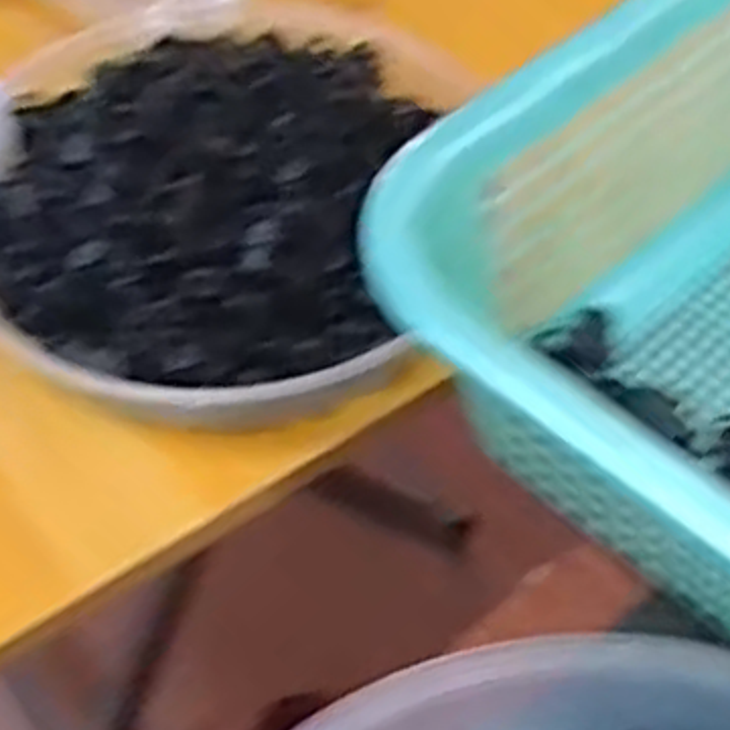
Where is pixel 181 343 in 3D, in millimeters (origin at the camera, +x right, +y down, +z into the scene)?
(-68, -8, 487)

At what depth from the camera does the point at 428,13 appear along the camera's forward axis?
74.6 centimetres

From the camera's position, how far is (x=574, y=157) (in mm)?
442

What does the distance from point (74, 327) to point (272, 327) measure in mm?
74

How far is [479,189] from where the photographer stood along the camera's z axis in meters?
0.408

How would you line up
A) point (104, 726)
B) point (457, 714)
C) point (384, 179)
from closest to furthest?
point (457, 714) < point (384, 179) < point (104, 726)

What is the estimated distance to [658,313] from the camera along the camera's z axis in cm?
46.9

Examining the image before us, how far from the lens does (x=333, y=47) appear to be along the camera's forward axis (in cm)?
58.4

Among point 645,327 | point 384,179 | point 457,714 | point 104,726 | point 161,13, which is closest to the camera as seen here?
point 457,714

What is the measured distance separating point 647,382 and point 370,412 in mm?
110

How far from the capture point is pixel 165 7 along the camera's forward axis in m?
0.610

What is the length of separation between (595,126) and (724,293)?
8.4 cm

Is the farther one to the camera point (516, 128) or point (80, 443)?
point (80, 443)

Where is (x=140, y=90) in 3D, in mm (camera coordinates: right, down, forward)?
(-89, -111, 534)

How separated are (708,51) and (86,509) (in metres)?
0.295

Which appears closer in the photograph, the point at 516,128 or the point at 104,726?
the point at 516,128

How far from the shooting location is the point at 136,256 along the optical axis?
0.499m

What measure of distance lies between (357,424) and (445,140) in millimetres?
140

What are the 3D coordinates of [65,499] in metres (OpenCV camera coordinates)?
(-0.115, 0.053, 0.510)

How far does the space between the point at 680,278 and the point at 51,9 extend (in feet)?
1.322

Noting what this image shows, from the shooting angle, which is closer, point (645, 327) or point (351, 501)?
point (645, 327)

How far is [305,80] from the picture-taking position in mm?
550

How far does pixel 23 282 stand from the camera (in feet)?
1.656
